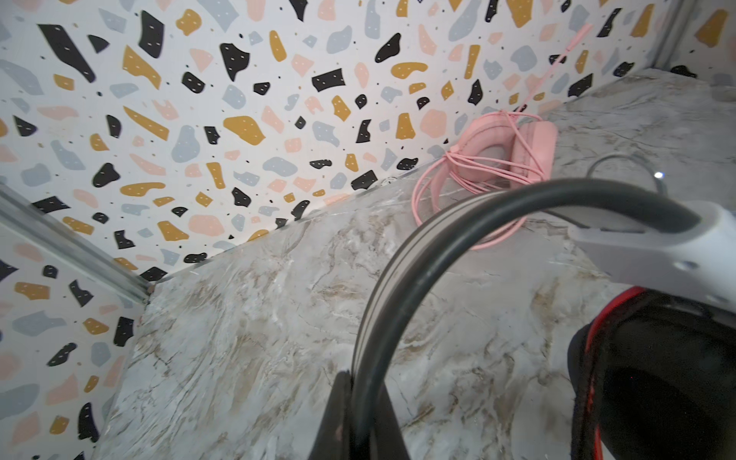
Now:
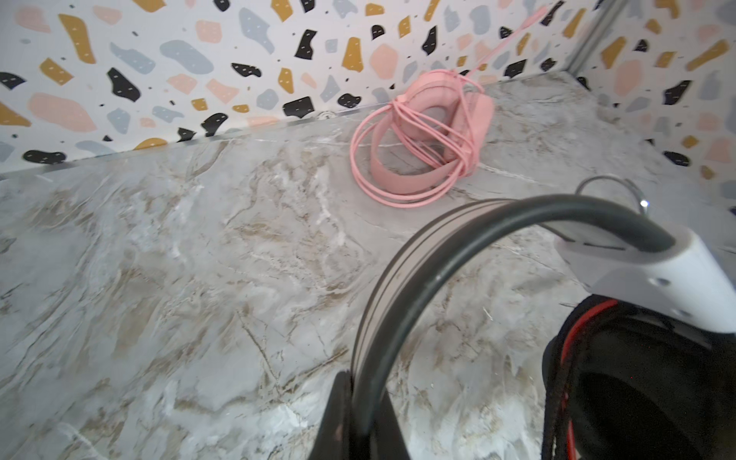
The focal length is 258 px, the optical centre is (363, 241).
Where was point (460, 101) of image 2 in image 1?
[516, 134]
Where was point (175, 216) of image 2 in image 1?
[274, 287]
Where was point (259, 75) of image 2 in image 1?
[330, 164]
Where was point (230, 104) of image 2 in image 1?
[311, 192]
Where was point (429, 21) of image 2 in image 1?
[470, 78]
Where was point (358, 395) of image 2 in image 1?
on the gripper
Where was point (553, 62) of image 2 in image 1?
[630, 65]
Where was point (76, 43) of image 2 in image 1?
[215, 178]
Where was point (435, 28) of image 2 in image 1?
[477, 81]
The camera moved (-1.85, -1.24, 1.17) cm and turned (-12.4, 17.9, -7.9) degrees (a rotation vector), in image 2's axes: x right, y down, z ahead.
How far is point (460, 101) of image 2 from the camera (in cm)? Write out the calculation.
Same point in image 1: (516, 134)
Lens distortion: small, but non-square pixels can throw off triangulation
Depth by eye ≈ 36.9 cm
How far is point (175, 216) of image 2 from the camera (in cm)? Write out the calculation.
Same point in image 1: (274, 287)
Lens distortion: small
Corrected for the turn = (274, 287) rotated by (12.4, -17.9, 7.9) degrees = (168, 213)
Parallax in x = 168 - 175 = -7 px, too small to triangulate
Depth by eye ≈ 36.5 cm
